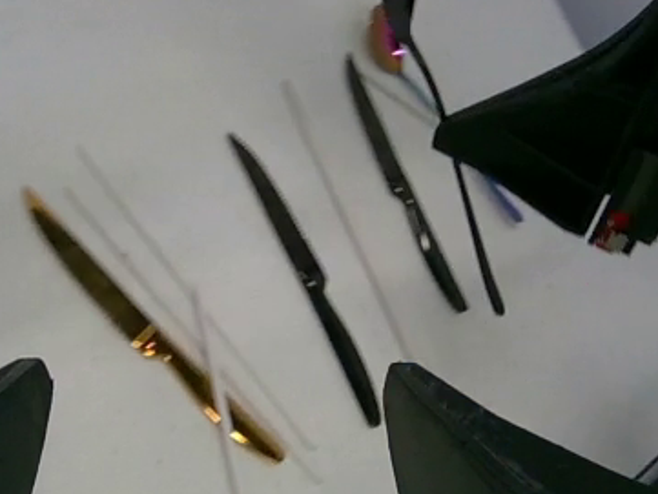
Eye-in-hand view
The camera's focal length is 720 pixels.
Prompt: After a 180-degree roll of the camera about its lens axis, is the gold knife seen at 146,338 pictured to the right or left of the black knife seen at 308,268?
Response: right

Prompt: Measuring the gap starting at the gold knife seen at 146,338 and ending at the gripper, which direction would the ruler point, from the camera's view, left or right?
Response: right

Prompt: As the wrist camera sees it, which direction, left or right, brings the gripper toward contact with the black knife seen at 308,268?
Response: right

